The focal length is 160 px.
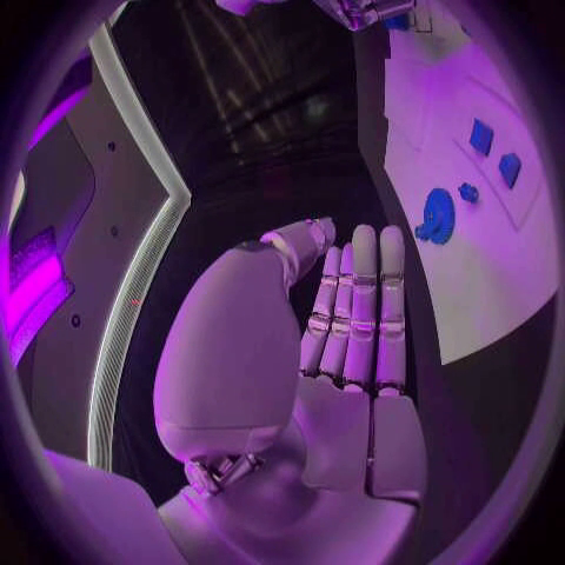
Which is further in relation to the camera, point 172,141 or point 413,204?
point 172,141

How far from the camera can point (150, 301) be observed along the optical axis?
1.216m

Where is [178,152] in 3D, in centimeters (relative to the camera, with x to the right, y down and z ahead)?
(-126.4, -124.5, 141.5)

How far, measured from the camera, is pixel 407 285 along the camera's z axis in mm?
277

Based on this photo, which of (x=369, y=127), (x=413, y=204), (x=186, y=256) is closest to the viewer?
(x=413, y=204)

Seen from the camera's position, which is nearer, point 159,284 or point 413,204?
point 413,204

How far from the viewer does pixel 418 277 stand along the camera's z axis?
0.231 meters

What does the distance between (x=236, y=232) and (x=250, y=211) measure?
156 mm

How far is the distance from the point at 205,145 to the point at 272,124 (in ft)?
2.538

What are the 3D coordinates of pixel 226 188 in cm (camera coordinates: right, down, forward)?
(-56.2, -73.2, 139.6)

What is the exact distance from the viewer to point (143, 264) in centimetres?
125.7

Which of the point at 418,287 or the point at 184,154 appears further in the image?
the point at 184,154

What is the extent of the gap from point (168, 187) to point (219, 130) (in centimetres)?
89.5

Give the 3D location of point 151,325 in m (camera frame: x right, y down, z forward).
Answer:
(-1.147, 0.294, 1.077)

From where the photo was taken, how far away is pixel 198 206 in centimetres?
151.8

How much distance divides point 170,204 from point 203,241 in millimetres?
893

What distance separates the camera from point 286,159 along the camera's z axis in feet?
3.741

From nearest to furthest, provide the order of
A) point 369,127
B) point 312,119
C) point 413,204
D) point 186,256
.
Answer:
point 413,204 → point 369,127 → point 312,119 → point 186,256

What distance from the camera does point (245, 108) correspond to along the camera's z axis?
37.67 inches

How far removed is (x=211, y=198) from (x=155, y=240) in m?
0.720

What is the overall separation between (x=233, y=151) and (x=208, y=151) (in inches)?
12.75

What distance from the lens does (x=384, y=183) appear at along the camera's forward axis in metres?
0.341

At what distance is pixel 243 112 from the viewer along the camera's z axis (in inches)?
38.63
